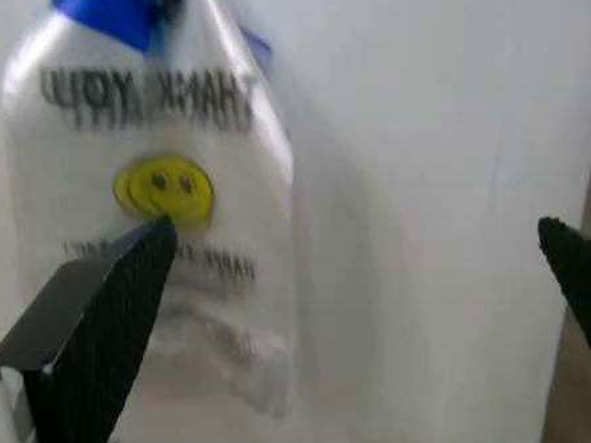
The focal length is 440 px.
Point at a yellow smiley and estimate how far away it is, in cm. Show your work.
Location: (167, 184)
Edge pixels: (117, 174), (212, 201)
Size in the image = √((212 − 117)² + (201 − 174)²) = 99 px
Physical size ≈ 11.5 cm
Depth = focal length × physical size ÷ size in the image = 440 × 11.5 ÷ 99 = 51.1 cm
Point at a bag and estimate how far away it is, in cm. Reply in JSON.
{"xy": [143, 115], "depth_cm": 48.0}
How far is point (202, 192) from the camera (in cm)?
47.7
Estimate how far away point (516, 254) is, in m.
0.557
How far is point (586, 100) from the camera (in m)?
0.508
